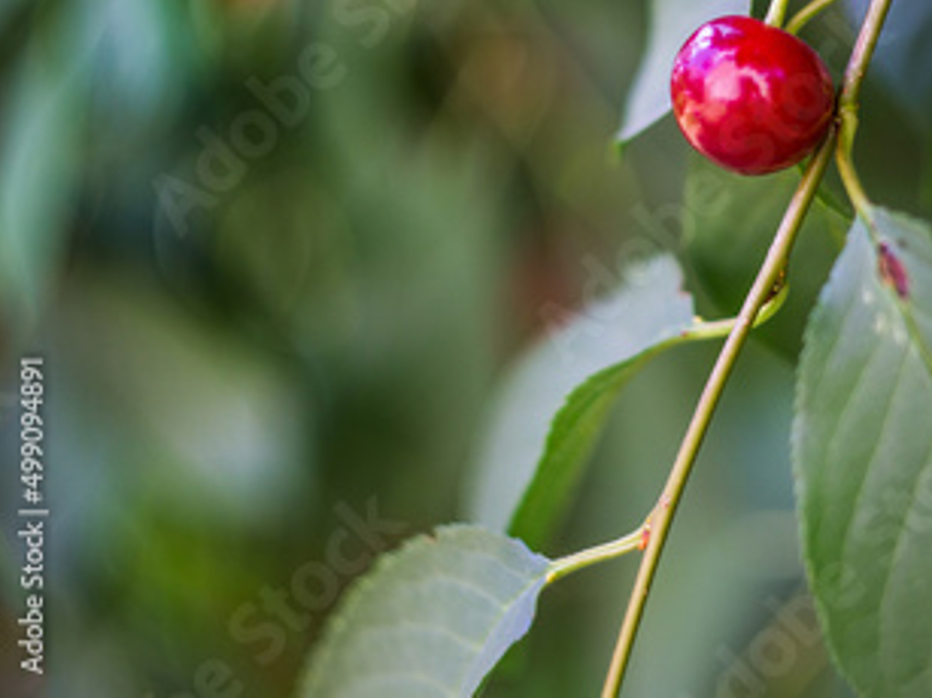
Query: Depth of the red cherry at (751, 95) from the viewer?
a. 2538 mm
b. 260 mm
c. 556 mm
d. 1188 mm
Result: b.
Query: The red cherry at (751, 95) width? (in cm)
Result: 1.9 cm
